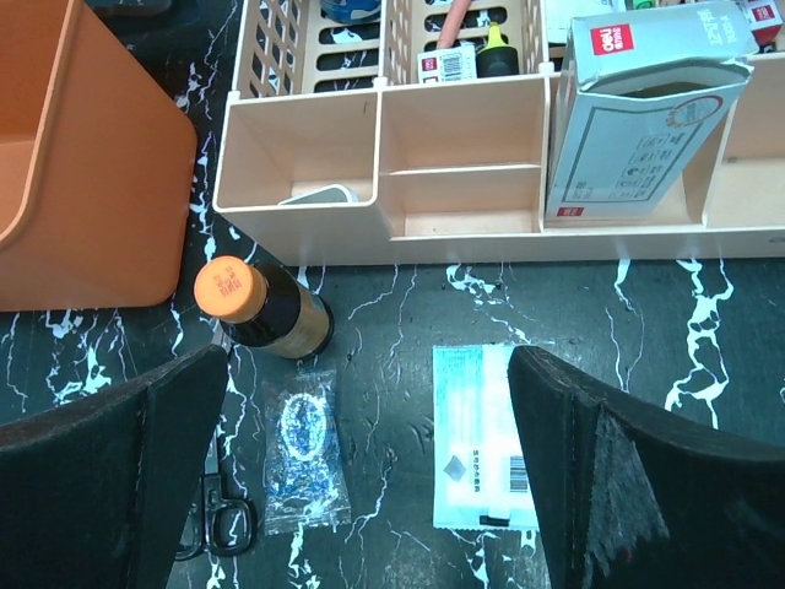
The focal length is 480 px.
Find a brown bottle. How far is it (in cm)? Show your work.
Location: (263, 307)
Opposite edges: (252, 346), (276, 266)
Apparent span = sqrt((276 - 252)**2 + (346 - 266)**2) = 84 px
Actual span ~ 4.2 cm
Distance = focal length * actual span / apparent span = 480 * 4.2 / 84 = 24.0 cm
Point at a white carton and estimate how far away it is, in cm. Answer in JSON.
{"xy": [650, 80], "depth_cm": 16.0}
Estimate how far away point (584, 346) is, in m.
0.276
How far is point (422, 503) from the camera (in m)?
0.271
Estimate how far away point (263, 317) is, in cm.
23.2
